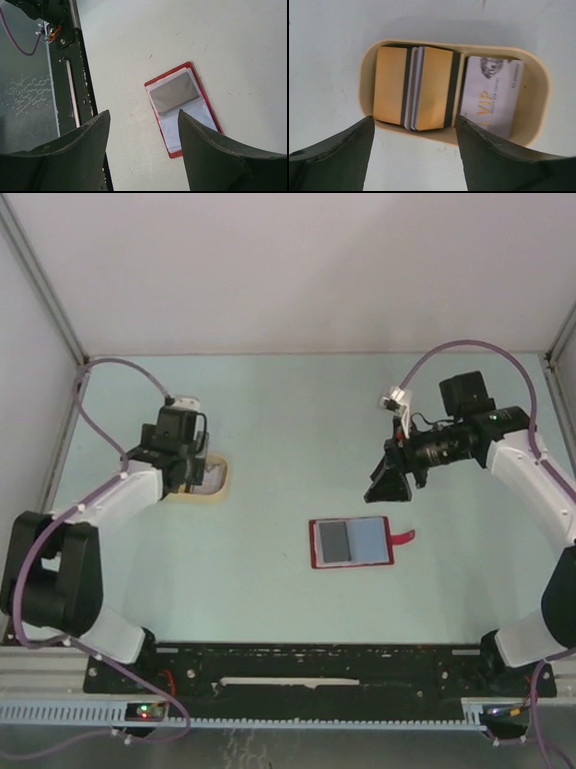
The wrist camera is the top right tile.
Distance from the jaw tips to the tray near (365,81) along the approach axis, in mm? Estimated 65mm.
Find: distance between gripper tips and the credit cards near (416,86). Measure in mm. The credit cards near (416,86) is 45mm away.
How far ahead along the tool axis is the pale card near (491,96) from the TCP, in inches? 1.6in forward.
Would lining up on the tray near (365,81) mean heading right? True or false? False.
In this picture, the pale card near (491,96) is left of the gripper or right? Looks like right.
